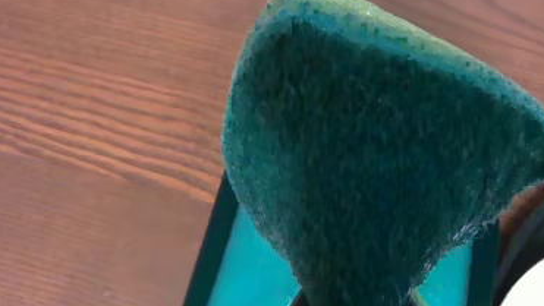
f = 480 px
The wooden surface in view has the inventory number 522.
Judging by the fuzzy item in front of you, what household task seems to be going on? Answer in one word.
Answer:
Cleaning
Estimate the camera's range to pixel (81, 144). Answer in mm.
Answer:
That's 385 mm.
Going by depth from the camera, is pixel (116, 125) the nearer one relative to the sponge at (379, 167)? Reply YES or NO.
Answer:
NO
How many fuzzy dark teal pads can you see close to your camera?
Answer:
There is one fuzzy dark teal pad.
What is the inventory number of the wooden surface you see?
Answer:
Number 522
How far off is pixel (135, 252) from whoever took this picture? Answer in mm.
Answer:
Roughly 355 mm from the viewpoint.
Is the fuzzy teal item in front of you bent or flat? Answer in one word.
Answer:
Bent
